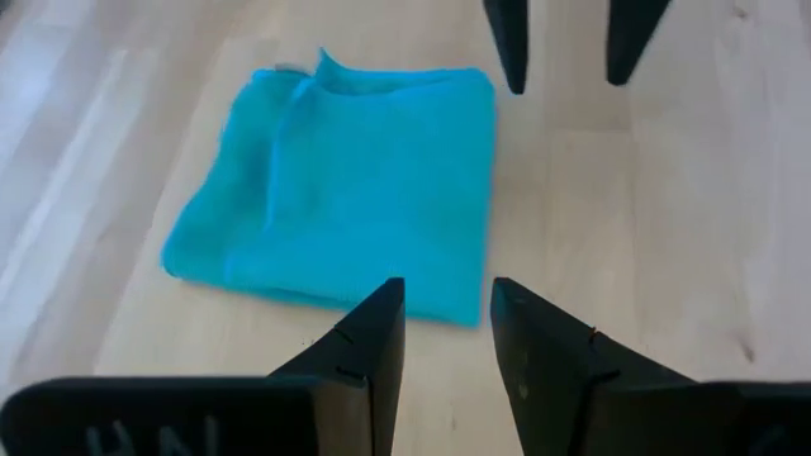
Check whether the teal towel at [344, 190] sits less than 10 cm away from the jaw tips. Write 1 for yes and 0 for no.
0

